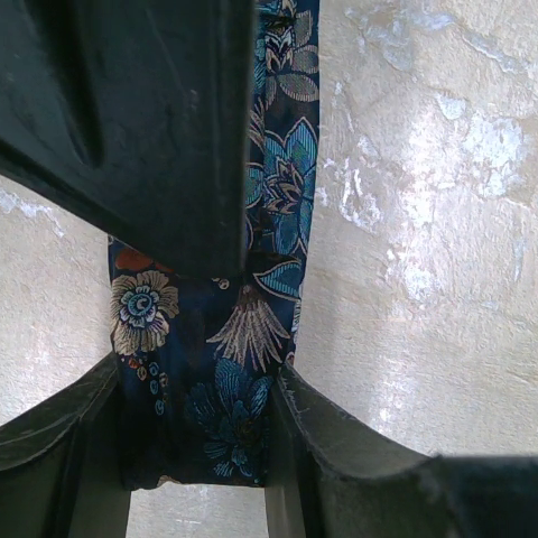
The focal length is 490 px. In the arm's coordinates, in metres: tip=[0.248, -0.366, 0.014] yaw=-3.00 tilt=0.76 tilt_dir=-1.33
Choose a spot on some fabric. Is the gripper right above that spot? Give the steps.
Fabric: pixel (203, 331)
Spot straight below the gripper: (200, 350)
Offset right in the image ~ 0.006 m
Offset up in the image ~ 0.014 m
Image right, in the arm's axes = (cos(yaw), sin(yaw)) = (cos(-3.00), sin(-3.00)) = (-0.990, -0.141)
Image up, in the arm's axes = (-sin(yaw), cos(yaw)) = (0.141, -0.990)
Move = offset right * image right + offset up * image up = 0.006 * (-0.990, -0.141) + 0.014 * (0.141, -0.990) = (-0.004, -0.015) m
Goal = tip + move = (0.248, -0.366) + (-0.004, -0.015) = (0.244, -0.381) m
Distance to move = sqrt((-0.004)**2 + (-0.015)**2) = 0.016 m
Lined up (within 0.02 m)? 0.016 < 0.02, so yes
